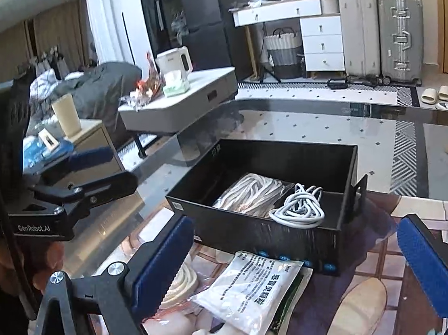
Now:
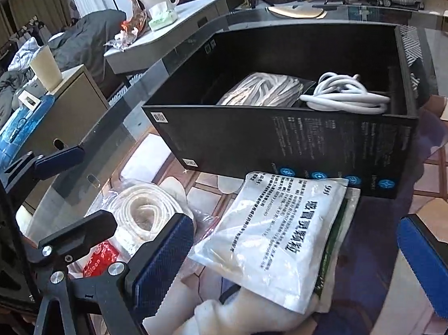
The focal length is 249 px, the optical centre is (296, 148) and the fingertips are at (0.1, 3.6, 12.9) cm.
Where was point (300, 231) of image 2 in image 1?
[265, 292]
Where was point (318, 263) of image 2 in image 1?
[274, 313]
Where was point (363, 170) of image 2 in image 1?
[312, 258]
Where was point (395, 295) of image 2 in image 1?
out of view
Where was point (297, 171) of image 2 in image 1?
[269, 254]
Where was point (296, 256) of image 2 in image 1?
[261, 306]
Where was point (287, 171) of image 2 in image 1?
[263, 253]
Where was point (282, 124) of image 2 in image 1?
[258, 226]
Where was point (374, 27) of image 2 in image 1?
[338, 148]
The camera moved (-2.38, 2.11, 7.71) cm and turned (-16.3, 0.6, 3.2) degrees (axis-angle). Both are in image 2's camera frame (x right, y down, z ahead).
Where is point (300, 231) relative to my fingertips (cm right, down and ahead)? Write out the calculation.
Same point in image 1: (265, 292)
Lens distortion: too large to triangulate
Estimated depth ≈ 12.2 cm
Right of the camera ≈ 0.2 cm
Down from the camera ≈ 4.3 cm
Offset = (right, down, depth) - fingertips = (0.2, 4.3, 12.2) - (0.1, 3.6, 12.9) = (0.1, 0.7, -0.7) cm
Between the fingers? yes
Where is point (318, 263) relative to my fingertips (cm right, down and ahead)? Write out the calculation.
Same point in image 1: (274, 313)
Lens distortion: too large to triangulate
Estimated depth ≈ 11.2 cm
Right of the camera ≈ 1.1 cm
Down from the camera ≈ 5.7 cm
Offset = (right, down, depth) - fingertips = (1.1, 5.7, 11.2) - (0.1, 3.6, 12.9) = (1.0, 2.1, -1.7) cm
Between the fingers? maybe
